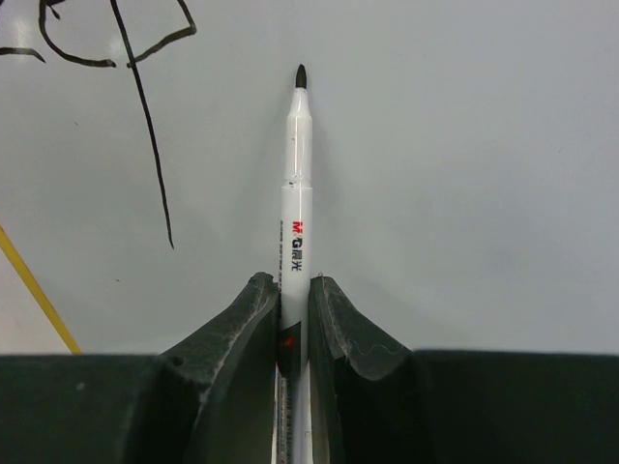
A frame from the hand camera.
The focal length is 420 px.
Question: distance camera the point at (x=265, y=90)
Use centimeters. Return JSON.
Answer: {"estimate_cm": 13.5}

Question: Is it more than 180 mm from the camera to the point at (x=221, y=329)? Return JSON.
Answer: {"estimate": false}

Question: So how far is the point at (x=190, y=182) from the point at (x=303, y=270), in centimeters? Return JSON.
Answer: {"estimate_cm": 6.4}

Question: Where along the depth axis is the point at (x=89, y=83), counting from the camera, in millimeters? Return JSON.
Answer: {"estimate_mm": 137}

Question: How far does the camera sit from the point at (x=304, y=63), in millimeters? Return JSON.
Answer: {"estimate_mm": 129}

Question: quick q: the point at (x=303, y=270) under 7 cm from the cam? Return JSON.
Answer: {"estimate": false}

